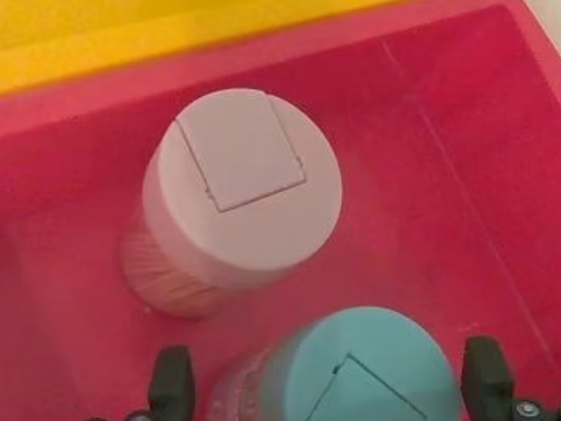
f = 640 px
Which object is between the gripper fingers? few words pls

The teal-lidded container

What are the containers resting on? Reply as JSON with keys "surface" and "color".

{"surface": "tray or bin", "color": "red"}

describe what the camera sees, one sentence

Two round lidded containers, one with a pale pink lid and one with a teal lid, sit in a red tray with gripper fingers at the bottom of the view and something yellow at the top.

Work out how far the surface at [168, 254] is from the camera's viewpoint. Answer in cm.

It's 16.9 cm away.

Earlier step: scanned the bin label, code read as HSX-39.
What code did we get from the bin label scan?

The bin label scan read HSX-39.

